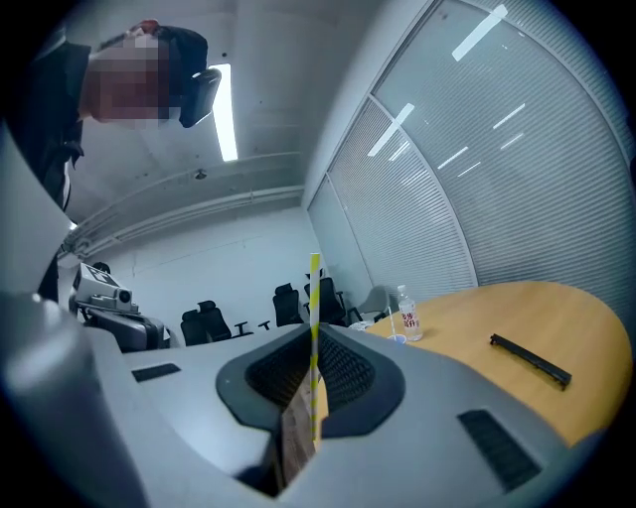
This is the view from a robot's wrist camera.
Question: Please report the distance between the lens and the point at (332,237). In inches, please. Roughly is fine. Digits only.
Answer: 93

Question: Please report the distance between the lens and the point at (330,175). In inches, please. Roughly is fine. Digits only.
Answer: 75

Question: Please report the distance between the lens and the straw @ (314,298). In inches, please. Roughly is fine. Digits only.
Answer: 4

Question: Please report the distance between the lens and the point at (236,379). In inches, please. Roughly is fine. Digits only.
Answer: 2

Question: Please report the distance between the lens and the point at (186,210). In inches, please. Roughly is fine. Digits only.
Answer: 79

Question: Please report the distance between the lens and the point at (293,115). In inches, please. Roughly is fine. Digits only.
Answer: 77

